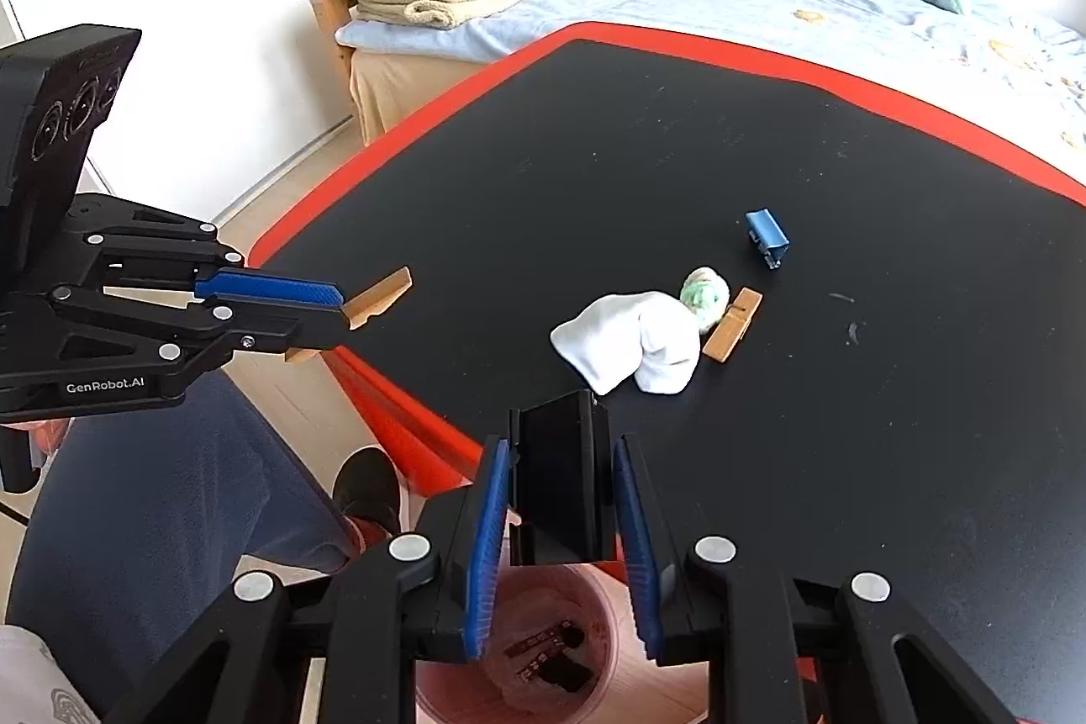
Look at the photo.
the small blue block at [767, 238] vs the white crumpled cloth at [637, 342] closest: the white crumpled cloth
the white crumpled cloth at [637, 342] max extent: 68 millimeters
the pink trash bin at [510, 714] z distance from camera: 463 millimeters
3D dist the pink trash bin at [510, 714] to the tabletop at [977, 451]: 534 millimeters
